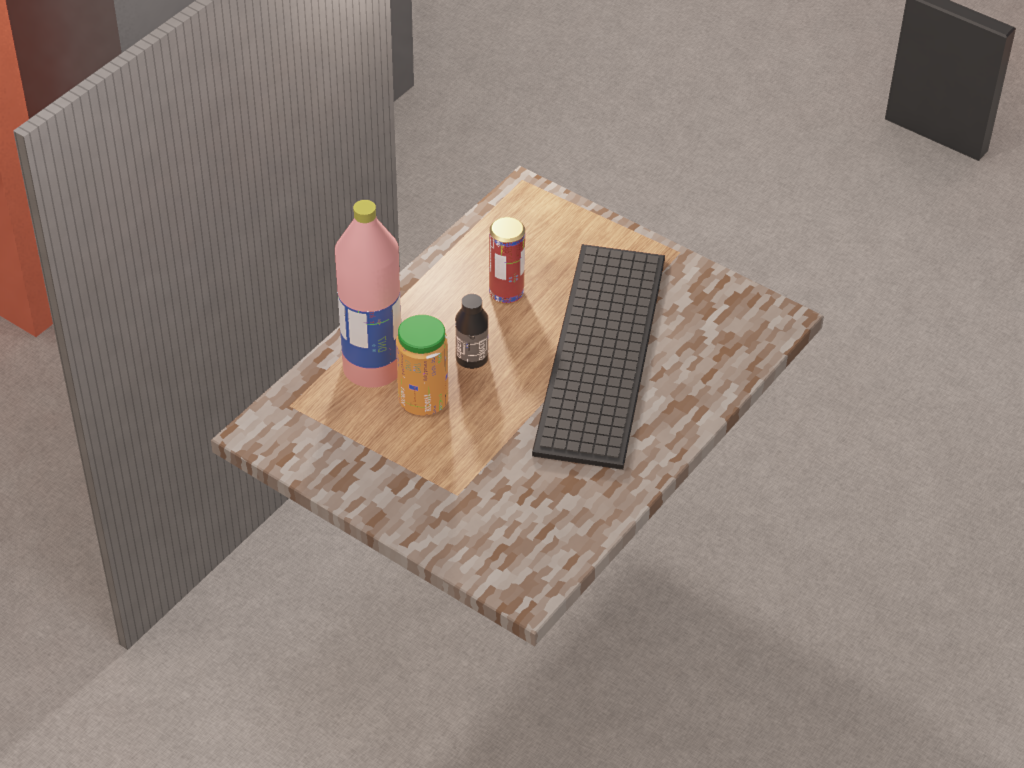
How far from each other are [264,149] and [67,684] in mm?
987

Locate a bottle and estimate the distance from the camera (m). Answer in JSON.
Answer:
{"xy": [368, 298], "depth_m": 2.957}

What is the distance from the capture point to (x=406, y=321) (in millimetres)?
2981

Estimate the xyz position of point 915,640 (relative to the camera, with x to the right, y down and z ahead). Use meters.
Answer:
(0.694, 0.441, 3.671)

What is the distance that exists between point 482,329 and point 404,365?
14.5cm

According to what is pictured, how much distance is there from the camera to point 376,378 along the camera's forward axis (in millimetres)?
3076

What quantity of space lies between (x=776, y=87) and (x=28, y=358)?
1732 millimetres

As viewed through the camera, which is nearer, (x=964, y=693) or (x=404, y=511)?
(x=404, y=511)

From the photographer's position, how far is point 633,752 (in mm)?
3509

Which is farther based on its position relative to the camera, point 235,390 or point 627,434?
point 235,390

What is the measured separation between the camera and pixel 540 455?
2.99 metres

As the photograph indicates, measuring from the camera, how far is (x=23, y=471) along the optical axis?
390.9 centimetres

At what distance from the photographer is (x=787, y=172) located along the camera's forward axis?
4.50 metres

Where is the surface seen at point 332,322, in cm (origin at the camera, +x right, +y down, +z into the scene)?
(-31.2, -10.7, 371.2)

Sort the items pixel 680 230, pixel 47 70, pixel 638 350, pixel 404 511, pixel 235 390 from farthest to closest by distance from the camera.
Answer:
pixel 680 230 > pixel 47 70 > pixel 235 390 > pixel 638 350 > pixel 404 511

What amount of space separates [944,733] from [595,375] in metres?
0.95

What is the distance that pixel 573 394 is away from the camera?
3061mm

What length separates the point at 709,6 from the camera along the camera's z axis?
192.65 inches
